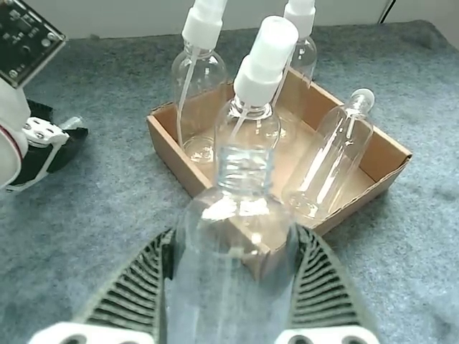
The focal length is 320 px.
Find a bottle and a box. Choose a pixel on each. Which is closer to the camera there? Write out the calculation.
Bottle: pixel (311, 191), depth ≈ 24.6 cm
Box: pixel (386, 158), depth ≈ 27.3 cm
Compare the depths: 24.6 < 27.3
Closer to the camera: bottle
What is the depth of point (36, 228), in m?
0.237
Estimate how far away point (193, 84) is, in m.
0.230
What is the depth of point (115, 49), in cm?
40.3
